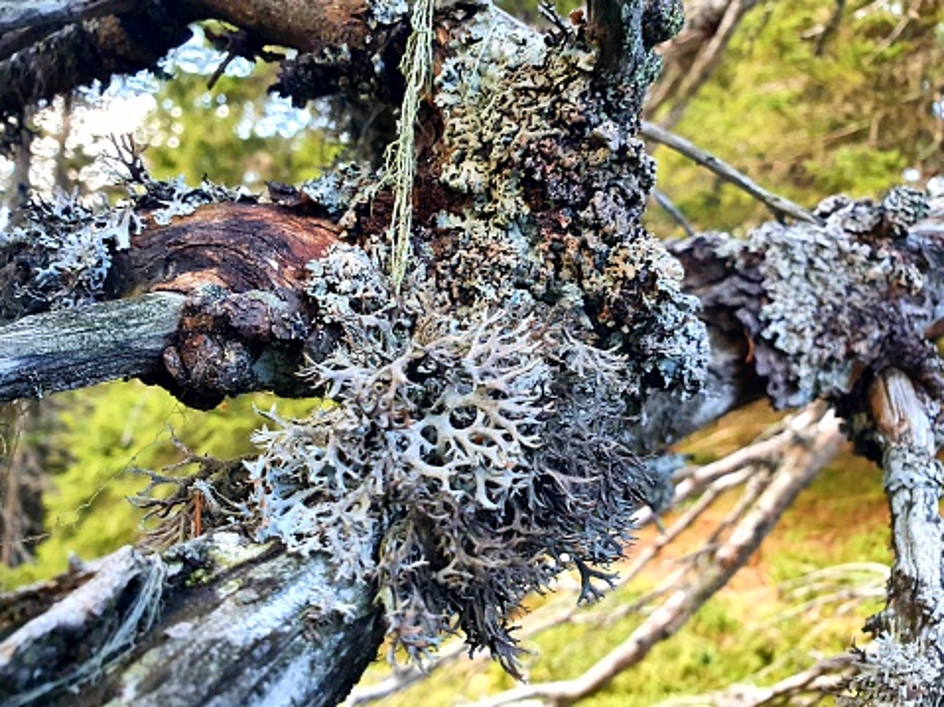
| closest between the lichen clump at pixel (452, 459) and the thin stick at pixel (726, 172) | the lichen clump |
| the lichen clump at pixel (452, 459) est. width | 7cm |
